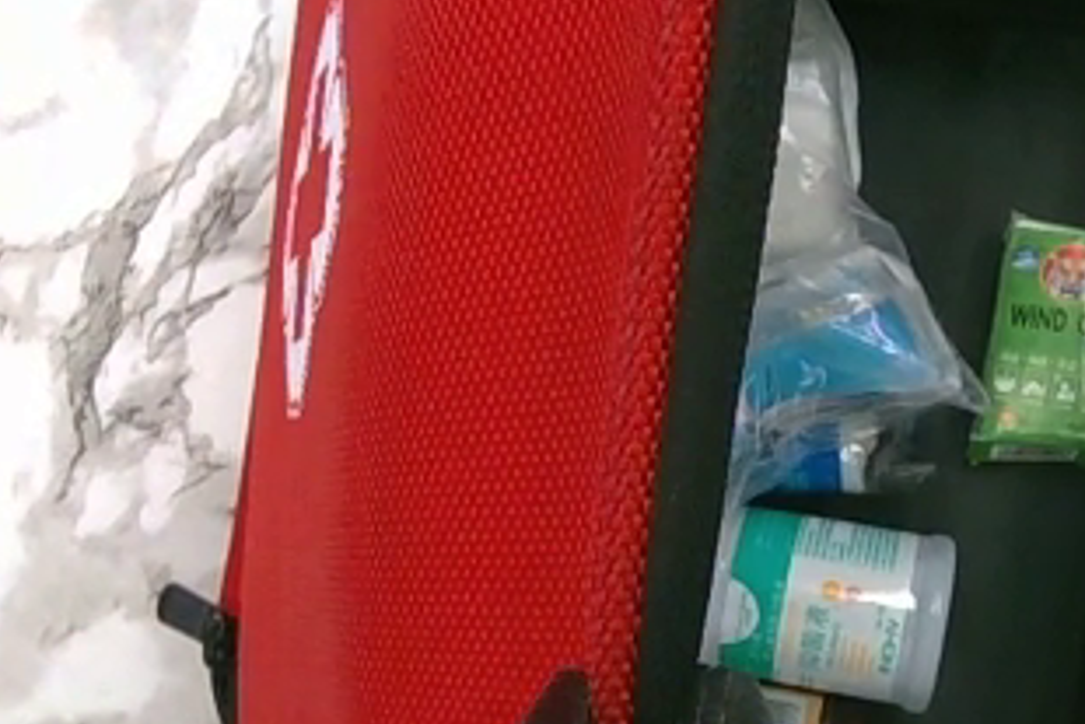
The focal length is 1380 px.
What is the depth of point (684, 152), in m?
0.128
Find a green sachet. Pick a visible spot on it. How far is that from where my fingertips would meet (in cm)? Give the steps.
Where the fingertips would meet: at (649, 707), depth ≈ 14.9 cm
Green sachet: at (1055, 337), depth ≈ 35.2 cm
Forward = object depth - fingertip depth = 35.2 - 14.9 = 20.3 cm
Right of the fingertips ≈ 9.4 cm
Down from the fingertips ≈ -6.9 cm
Total distance = √(forward² + right² + down²) = √(20.3² + 9.4² + (-6.9)²) = 23.4 cm
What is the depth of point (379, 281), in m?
0.169
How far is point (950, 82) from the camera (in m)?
0.375
